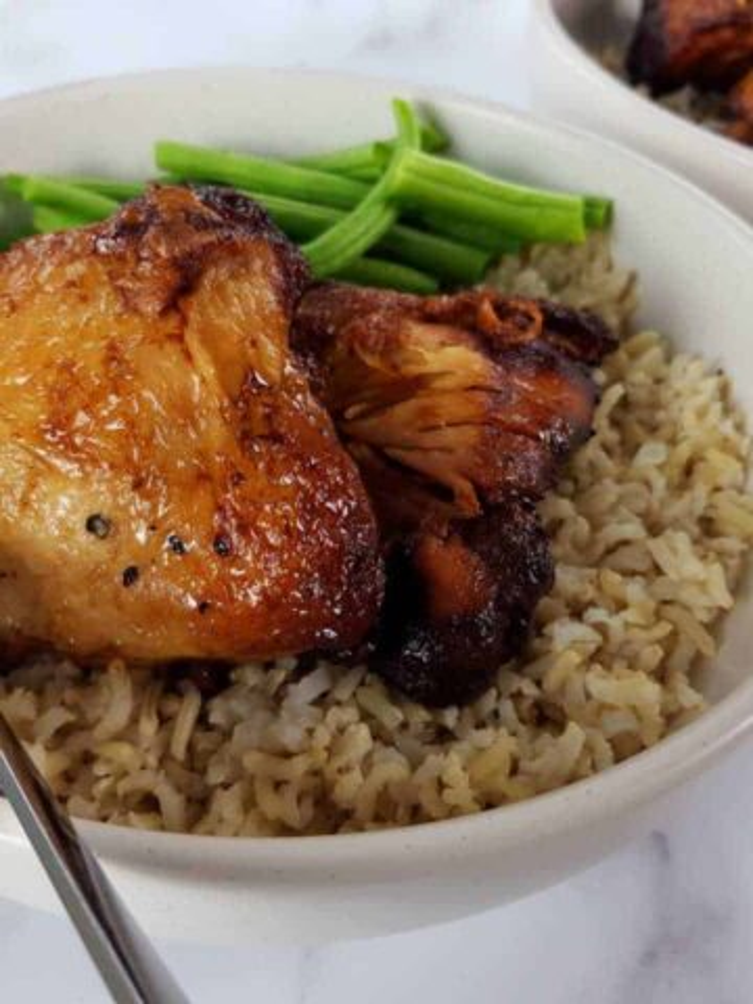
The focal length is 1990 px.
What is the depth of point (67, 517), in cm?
33.6
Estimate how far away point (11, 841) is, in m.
0.308
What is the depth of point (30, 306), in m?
0.349
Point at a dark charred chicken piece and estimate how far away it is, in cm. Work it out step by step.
Position in the image: (452, 461)
Edge pixels: (444, 298), (465, 699)
Size in pixels = sqrt((465 - 444)**2 + (699 - 298)**2) = 402 px
Real size ~ 7.5 cm
Distance = focal length * real size / size in pixels = 1990 * 7.5 / 402 = 37.1 cm
